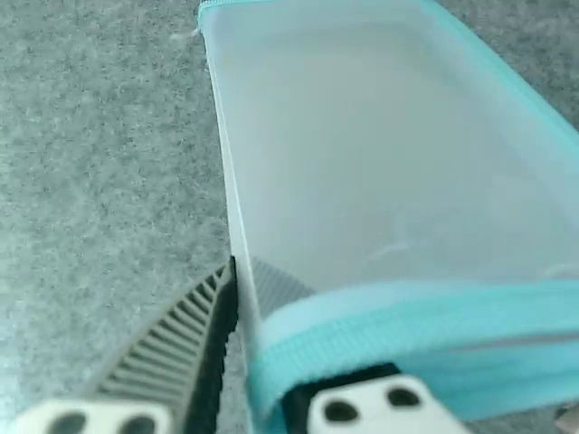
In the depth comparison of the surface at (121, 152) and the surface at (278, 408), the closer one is the surface at (278, 408).
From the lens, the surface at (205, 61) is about 0.201 m away.
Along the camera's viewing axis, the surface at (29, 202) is 0.200 m out.
